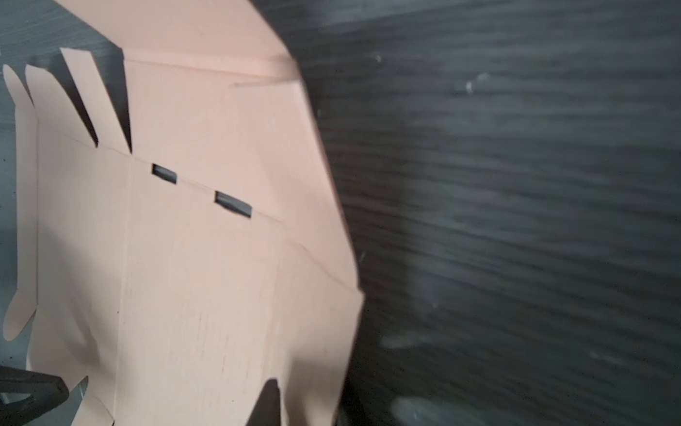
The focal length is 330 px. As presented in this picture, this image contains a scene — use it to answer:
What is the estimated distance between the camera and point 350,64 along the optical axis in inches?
3.39

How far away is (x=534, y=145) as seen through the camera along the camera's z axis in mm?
70

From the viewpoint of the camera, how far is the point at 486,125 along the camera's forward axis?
73 mm

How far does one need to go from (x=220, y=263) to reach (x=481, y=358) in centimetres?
8.4

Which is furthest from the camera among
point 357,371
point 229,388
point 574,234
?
point 229,388

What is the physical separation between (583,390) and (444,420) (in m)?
0.030

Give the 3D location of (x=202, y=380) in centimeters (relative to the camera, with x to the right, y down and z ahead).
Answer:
(-5.5, 6.2, 12.4)

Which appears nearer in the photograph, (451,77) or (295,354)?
(451,77)

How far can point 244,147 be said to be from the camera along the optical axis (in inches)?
3.89

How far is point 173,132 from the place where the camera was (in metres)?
0.118

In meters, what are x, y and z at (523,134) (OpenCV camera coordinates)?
(0.037, -0.015, 0.070)

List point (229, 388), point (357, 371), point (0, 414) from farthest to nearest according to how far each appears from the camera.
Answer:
point (0, 414) > point (229, 388) > point (357, 371)

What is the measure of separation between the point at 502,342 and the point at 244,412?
0.295 ft

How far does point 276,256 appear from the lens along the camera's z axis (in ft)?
0.332

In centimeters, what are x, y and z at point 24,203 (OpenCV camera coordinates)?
(-24.6, -0.7, 23.0)

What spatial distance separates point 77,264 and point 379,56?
0.680 ft

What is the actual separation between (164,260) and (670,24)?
0.154 metres

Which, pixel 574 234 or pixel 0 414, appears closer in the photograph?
pixel 574 234

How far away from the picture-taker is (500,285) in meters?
0.075

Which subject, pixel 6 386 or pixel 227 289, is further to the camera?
pixel 6 386

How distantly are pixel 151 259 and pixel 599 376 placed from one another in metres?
0.150

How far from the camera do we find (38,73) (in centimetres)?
18.0

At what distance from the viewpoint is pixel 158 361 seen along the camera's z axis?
0.139 meters
